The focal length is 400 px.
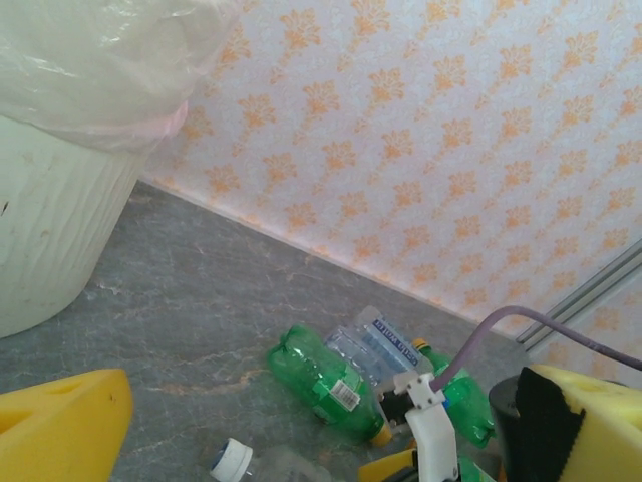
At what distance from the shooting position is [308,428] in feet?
1.353

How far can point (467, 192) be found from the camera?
0.686m

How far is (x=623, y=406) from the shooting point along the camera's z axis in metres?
0.069

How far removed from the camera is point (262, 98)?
56.4 cm

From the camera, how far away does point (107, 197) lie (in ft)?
0.938

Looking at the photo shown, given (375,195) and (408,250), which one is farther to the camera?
(408,250)

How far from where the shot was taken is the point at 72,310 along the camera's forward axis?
36.7cm

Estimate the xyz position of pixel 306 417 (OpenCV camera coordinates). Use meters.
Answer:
(-0.010, 0.188, 0.422)

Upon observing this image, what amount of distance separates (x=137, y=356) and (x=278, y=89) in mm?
393

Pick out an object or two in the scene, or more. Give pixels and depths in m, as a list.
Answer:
- green bottle (326, 381): 0.404 m

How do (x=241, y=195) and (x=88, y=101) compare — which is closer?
(x=88, y=101)

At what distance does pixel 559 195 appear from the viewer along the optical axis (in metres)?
0.705

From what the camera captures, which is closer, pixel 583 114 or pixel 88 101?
pixel 88 101

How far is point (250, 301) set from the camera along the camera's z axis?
0.509m

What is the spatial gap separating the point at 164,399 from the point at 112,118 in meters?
0.249

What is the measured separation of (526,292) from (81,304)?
2.708 ft

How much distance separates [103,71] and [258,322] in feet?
1.141

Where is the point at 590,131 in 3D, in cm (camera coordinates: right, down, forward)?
(44.7, -18.1, 63.7)
